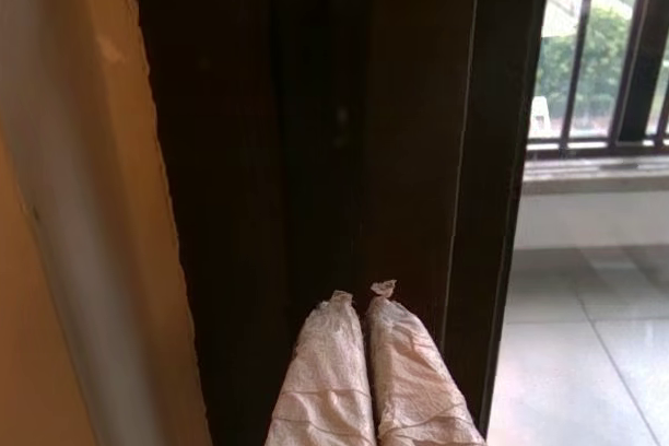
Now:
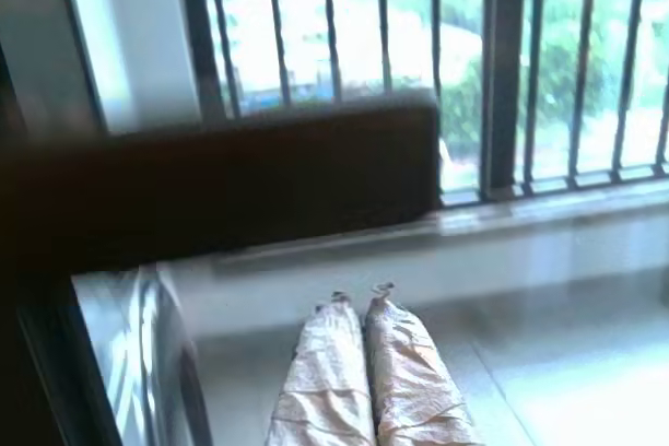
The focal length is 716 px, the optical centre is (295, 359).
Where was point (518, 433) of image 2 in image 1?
[618, 387]
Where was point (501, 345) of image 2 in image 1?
[615, 297]
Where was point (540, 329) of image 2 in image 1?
[651, 289]
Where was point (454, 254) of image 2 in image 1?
[583, 200]
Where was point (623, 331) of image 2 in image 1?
out of view
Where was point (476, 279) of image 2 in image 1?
[591, 231]
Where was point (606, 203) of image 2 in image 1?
out of view
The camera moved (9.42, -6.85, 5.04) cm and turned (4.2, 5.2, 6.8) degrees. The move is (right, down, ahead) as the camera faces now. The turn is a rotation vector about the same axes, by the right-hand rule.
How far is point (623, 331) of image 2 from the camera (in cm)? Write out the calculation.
Same point in image 1: out of view, so can't triangulate
Depth by eye ≈ 204.4 cm
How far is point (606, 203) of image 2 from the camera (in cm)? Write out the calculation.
Same point in image 1: out of view, so can't triangulate
Depth by eye ≈ 207.3 cm
